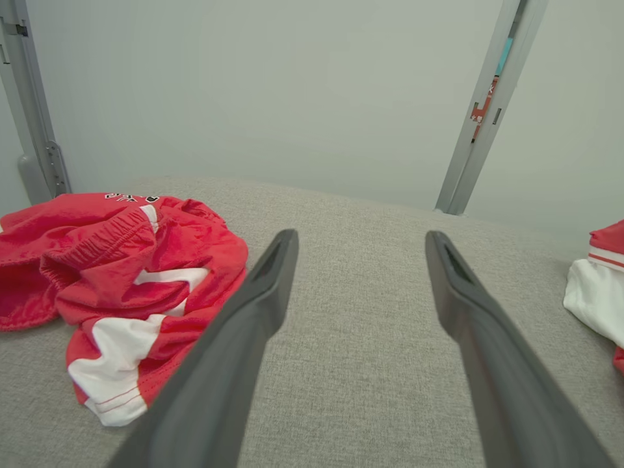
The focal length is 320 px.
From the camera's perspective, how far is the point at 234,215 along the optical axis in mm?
380

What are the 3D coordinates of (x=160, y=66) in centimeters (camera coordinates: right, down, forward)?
(-31.9, -35.6, 69.0)

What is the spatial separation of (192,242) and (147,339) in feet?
0.358

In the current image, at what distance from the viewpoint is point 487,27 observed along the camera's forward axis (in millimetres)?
556

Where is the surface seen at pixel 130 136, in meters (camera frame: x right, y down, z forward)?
(-0.427, -0.232, 0.787)

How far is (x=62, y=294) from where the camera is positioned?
219mm

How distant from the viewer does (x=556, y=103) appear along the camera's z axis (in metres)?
0.600

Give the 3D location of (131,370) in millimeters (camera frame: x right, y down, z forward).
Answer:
(-105, 80, 197)

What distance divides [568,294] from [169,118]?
2.655ft

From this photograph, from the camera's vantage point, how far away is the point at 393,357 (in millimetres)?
231

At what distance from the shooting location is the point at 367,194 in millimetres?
768

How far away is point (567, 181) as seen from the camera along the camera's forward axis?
2.215 feet

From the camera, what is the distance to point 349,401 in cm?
20.5

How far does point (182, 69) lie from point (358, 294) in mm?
651

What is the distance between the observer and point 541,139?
2.099 feet

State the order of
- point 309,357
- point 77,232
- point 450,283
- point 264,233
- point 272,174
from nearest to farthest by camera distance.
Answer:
point 450,283, point 309,357, point 77,232, point 264,233, point 272,174

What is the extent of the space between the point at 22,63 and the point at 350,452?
967mm

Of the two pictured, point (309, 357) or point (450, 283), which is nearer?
point (450, 283)

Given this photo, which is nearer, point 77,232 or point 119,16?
point 77,232

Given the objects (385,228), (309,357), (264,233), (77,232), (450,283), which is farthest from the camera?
(385,228)

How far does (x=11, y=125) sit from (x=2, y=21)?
200mm

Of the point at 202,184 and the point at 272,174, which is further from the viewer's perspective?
the point at 272,174

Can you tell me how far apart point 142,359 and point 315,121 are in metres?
0.604
